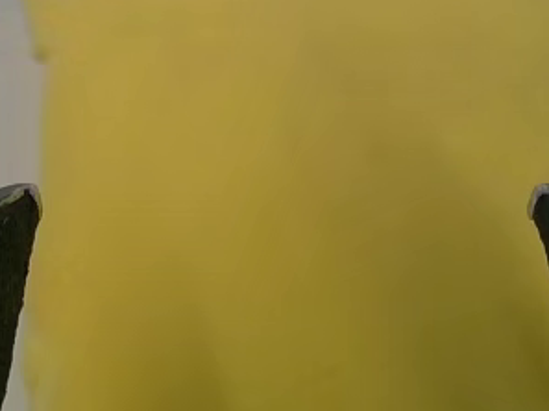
how far away is the point at (250, 356) from the camera in this shot
I need it in millimetres. Reply in plain English. -> 176mm, roughly.
checking depth order, the point at (56, 86) or the point at (211, 400) nearer the camera? Reply in plain English. -> Looks like the point at (211, 400).
the camera and the point at (257, 382) less than 300mm apart? -> yes
I'd like to know how much farther the point at (54, 102) is than the point at (8, 310) from where the camera is. I need it in millimetres. Reply in plain English. -> By about 162mm.
distance camera the point at (202, 323)
I need it in millimetres. Reply in plain English. -> Looks like 184mm.
how far away is the point at (250, 356) from the point at (56, 86)
I need it in millimetres. Reply in plain English. -> approx 134mm
